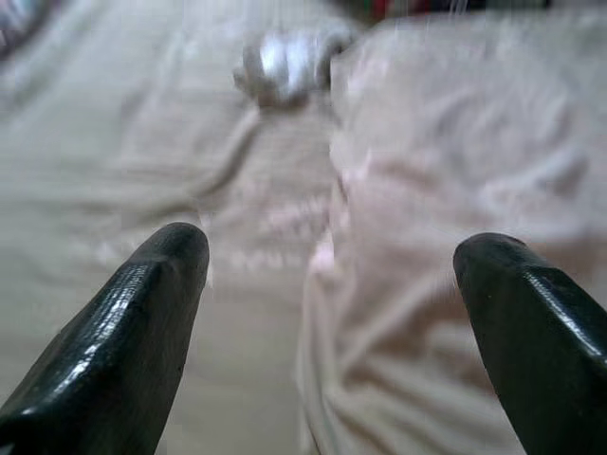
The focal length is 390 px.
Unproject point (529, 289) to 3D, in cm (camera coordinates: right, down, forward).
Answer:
(4.1, 1.1, 7.1)

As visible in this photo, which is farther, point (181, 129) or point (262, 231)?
point (181, 129)

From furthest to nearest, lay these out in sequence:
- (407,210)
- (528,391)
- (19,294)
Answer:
(19,294), (407,210), (528,391)

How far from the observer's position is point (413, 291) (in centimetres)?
20.6

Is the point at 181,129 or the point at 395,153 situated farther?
the point at 181,129

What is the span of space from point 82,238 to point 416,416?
335 millimetres

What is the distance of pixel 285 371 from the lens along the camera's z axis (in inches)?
11.15

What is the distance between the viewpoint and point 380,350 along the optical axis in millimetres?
198

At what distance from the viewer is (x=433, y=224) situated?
234 millimetres

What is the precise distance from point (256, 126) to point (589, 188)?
345mm

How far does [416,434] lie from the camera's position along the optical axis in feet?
0.567

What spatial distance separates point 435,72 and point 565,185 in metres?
0.166

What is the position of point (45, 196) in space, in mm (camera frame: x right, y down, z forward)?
(-276, -34, 395)

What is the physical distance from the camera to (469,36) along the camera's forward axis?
0.391 meters

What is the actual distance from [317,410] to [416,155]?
0.599 feet

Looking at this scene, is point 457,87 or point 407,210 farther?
point 457,87

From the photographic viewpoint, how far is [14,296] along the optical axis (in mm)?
325

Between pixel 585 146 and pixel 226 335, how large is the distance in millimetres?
301

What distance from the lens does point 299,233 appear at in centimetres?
36.5

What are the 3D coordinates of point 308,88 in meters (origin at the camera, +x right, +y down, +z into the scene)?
(0.000, -0.182, 0.493)

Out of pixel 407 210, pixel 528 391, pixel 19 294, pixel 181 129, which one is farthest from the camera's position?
pixel 181 129

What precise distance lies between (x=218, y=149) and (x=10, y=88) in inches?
12.41

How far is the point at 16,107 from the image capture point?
482mm
